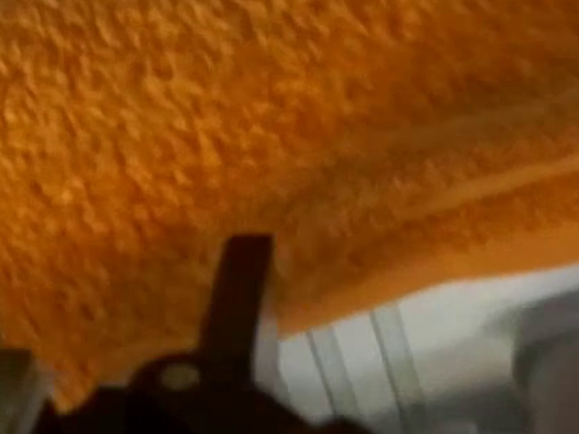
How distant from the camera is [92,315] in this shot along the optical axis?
0.23m

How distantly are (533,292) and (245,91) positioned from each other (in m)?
0.09

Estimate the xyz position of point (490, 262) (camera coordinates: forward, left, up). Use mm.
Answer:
(205, -41, -9)

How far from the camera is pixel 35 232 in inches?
8.88

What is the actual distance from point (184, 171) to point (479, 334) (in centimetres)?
9.1

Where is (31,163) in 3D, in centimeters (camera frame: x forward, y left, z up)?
(21.7, 5.3, 1.1)

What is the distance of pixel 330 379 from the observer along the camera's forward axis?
281 millimetres

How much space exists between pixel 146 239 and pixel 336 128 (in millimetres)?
50

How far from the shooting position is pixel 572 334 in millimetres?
242

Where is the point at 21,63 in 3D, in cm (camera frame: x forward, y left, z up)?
(20.9, 5.3, 3.1)

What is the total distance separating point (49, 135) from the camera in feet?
0.70

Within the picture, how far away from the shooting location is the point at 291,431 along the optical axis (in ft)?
0.35

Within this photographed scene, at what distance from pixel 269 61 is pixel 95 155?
0.04 m

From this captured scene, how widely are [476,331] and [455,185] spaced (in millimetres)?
68

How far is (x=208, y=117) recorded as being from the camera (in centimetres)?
20.6

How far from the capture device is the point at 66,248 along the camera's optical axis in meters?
0.23

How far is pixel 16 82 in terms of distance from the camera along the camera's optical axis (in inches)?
8.28
